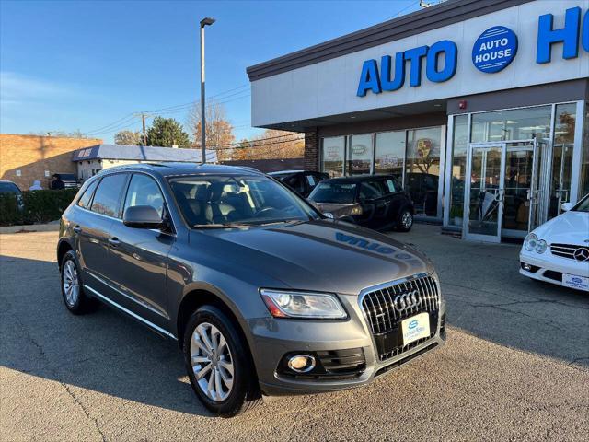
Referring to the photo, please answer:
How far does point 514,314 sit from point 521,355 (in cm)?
123

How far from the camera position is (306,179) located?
14.3 metres

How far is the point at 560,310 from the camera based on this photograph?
16.6 ft

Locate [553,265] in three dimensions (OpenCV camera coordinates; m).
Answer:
(3.31, 0.57, 5.54)

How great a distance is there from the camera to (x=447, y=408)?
118 inches

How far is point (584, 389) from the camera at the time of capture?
3.23 metres

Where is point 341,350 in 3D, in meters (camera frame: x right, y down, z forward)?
(0.28, 0.76, 2.54)

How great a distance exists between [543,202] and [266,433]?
30.7ft

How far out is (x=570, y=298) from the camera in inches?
218

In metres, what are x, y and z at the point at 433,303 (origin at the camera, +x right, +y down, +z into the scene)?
(0.99, 0.58, 3.07)

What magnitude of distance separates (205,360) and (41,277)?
533cm

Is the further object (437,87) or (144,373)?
(437,87)

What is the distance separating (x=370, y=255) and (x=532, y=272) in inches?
154

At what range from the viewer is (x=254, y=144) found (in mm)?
60500

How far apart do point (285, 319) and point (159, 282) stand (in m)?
1.30

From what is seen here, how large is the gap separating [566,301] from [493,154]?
5.87 metres

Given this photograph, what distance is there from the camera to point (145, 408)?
10.0 ft

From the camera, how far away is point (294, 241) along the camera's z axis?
10.3ft

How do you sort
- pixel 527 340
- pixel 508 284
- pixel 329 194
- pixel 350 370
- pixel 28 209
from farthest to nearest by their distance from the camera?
pixel 28 209 → pixel 329 194 → pixel 508 284 → pixel 527 340 → pixel 350 370

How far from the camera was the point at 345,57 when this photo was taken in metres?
13.7

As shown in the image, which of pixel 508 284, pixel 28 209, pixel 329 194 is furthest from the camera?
pixel 28 209

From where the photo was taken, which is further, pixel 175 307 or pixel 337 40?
pixel 337 40

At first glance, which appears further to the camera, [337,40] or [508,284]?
[337,40]
